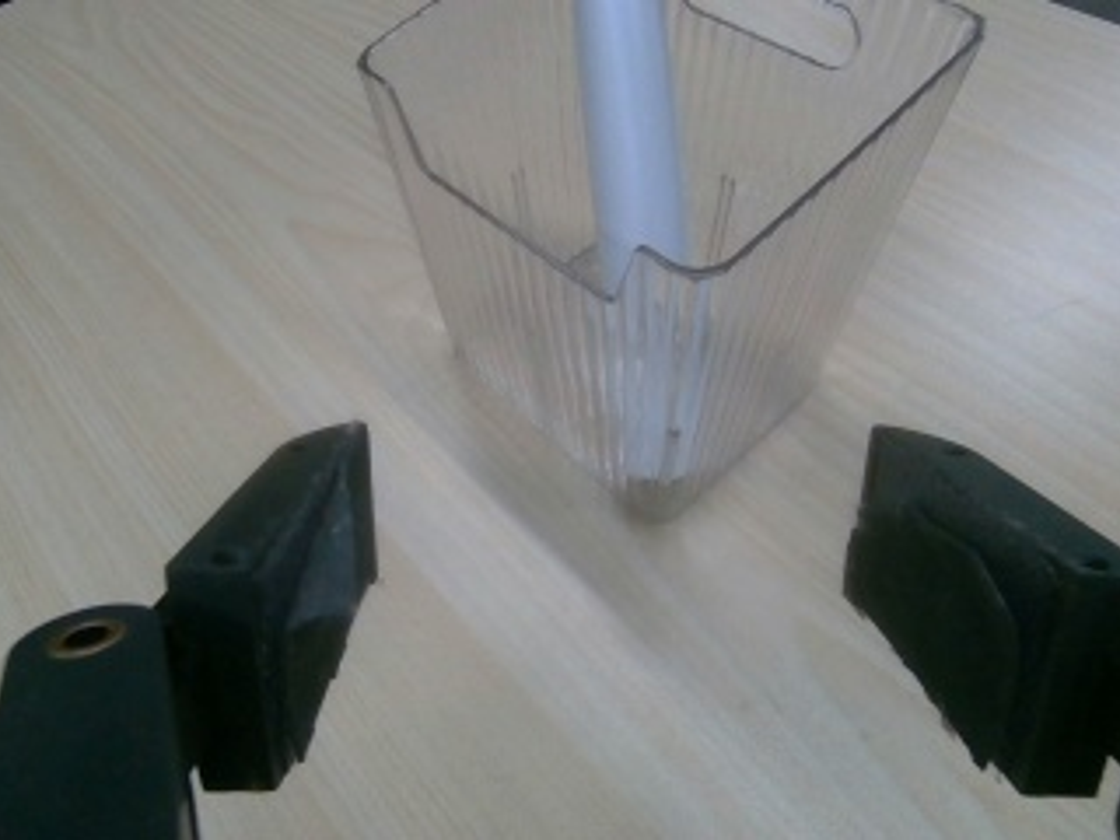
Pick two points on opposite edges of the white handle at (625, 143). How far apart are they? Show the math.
Actual size ≈ 2.1 cm
Endpoints: (590, 147), (677, 138)
Size in the image = √((677 − 590)² + (147 − 138)²) = 87 px
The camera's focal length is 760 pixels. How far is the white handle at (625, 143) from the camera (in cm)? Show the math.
Distance from the camera = focal length × actual size / size in the image = 760 × 2.1 / 87 = 18.3 cm
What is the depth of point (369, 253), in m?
0.297
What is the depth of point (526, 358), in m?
0.214
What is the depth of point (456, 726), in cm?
19.5
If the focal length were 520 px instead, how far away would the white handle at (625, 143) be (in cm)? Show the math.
Distance from the camera = focal length × actual size / size in the image = 520 × 2.1 / 87 = 12.6 cm
